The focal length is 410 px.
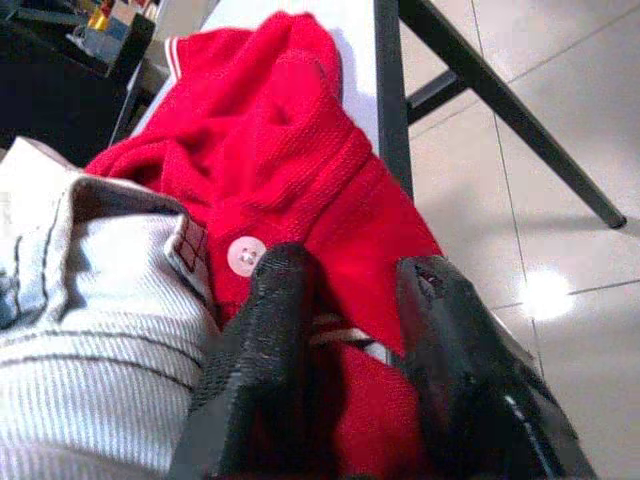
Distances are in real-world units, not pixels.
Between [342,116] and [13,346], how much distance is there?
88 millimetres

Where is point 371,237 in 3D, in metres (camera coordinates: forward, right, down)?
(0.103, 0.013, -0.001)

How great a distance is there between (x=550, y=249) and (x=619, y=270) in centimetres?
11.9

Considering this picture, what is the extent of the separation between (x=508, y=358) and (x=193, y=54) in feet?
0.869

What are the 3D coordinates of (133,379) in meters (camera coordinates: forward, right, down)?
(0.074, -0.035, 0.025)

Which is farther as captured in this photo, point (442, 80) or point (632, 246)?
point (632, 246)

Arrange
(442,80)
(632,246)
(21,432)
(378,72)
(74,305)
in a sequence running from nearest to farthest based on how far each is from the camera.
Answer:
1. (21,432)
2. (74,305)
3. (378,72)
4. (442,80)
5. (632,246)

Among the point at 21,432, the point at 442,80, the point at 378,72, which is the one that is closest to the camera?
the point at 21,432

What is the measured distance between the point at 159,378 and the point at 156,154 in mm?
127

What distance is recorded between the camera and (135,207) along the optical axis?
119 millimetres

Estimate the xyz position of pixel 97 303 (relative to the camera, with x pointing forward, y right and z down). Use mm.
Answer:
(90, -50, 14)

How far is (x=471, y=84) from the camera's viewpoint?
457 mm

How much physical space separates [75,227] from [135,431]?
5.9cm

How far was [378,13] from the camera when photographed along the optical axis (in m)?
0.182

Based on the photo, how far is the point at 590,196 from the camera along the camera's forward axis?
638 millimetres

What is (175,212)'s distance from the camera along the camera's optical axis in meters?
0.125

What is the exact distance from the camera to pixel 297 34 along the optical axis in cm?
19.0

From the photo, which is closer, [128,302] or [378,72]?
[128,302]

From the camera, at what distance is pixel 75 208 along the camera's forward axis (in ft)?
0.358

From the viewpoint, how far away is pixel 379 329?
0.318ft

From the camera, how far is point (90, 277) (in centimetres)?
9.5

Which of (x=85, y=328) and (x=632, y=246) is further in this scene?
(x=632, y=246)

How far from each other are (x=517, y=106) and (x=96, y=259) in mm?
524
